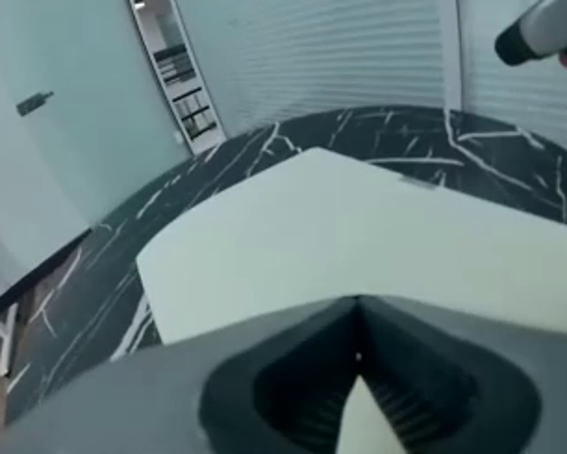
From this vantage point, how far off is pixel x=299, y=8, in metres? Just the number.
0.553
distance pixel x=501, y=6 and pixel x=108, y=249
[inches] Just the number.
29.5
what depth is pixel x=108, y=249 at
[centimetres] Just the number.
44.6
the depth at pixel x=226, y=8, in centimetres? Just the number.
73.8
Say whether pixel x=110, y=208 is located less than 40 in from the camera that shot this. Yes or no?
No.
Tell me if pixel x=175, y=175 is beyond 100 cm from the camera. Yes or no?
No.
